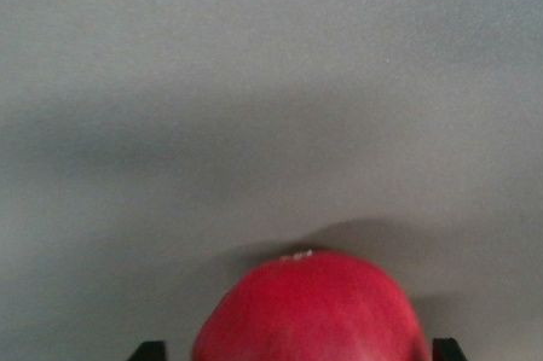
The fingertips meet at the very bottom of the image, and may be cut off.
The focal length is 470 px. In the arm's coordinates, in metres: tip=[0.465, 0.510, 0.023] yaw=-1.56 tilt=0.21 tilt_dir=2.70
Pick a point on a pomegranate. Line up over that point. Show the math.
Pomegranate: at (310, 360)
Where the gripper would land: (299, 350)
Error right in the image ~ 0.008 m
Error up in the image ~ 0.022 m, after correcting for the viewing angle (in raw pixels, the point is below the landing spot)
Image right, in the arm's axes = (cos(yaw), sin(yaw)) = (cos(-1.56), sin(-1.56)) = (0.011, -1.000)
Image up, in the arm's axes = (-sin(yaw), cos(yaw)) = (1.000, 0.011)
Move = error right * image right + error up * image up = 0.008 * (0.011, -1.000) + 0.022 * (1.000, 0.011) = (0.022, -0.008) m
Goal = tip + move = (0.465, 0.510) + (0.022, -0.008) = (0.487, 0.502) m
Length of the move = sqrt(0.022**2 + (-0.008)**2) = 0.023 m
Lined up before the move (within 0.02 m)? 0.023 >= 0.02, so no
